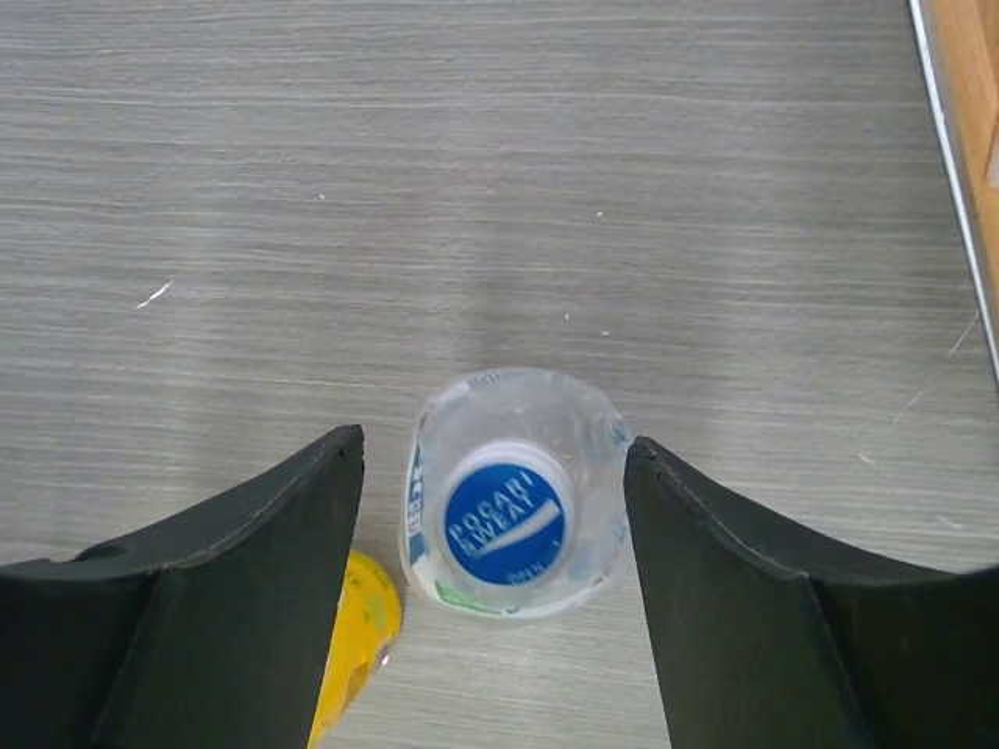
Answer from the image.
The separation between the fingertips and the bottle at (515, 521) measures 3 cm.
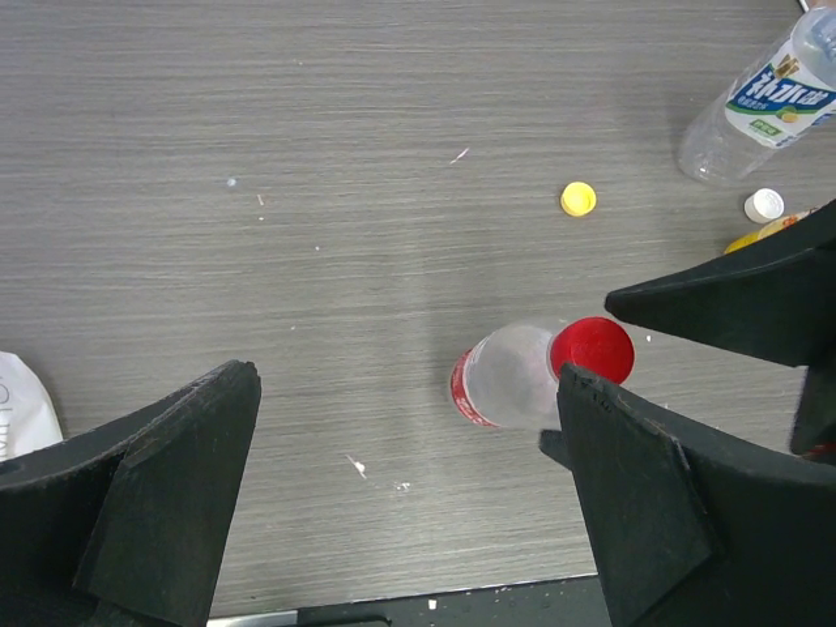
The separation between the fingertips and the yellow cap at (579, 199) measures 38 cm.
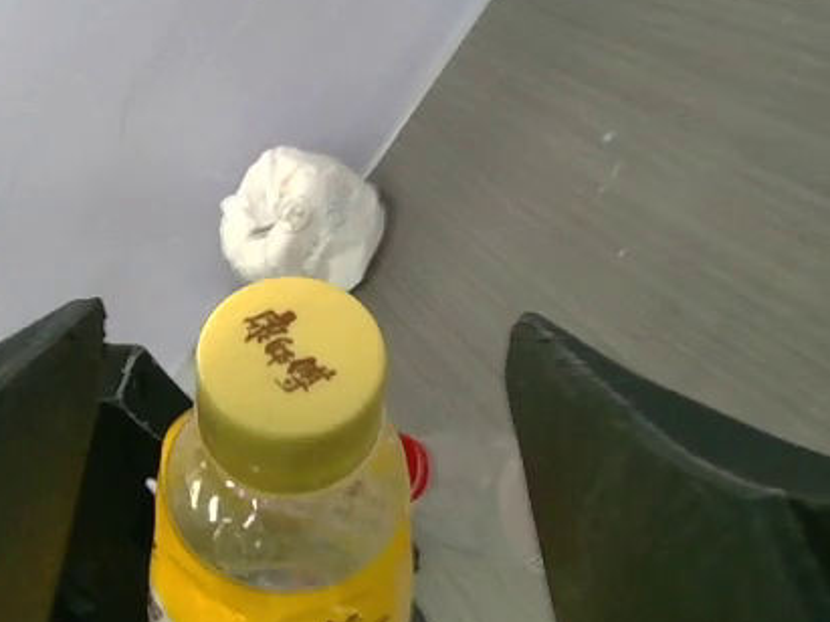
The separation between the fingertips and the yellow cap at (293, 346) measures 2 cm.
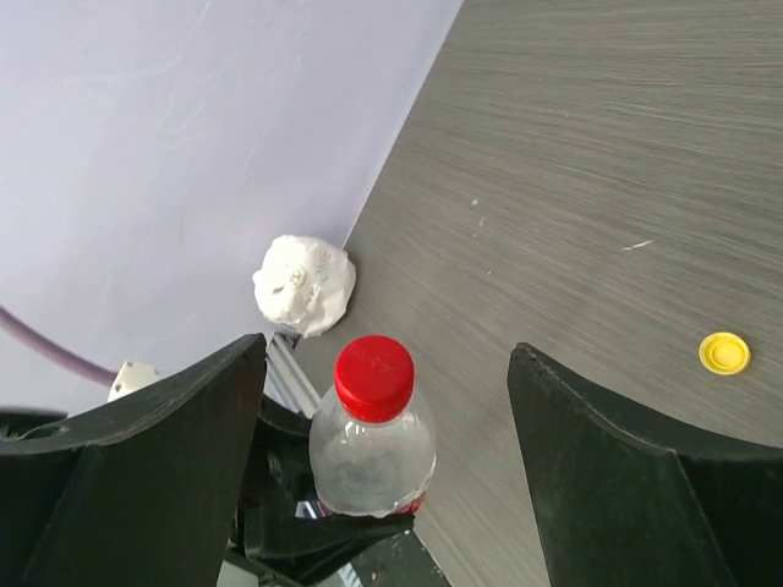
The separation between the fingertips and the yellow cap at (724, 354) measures 32 cm.
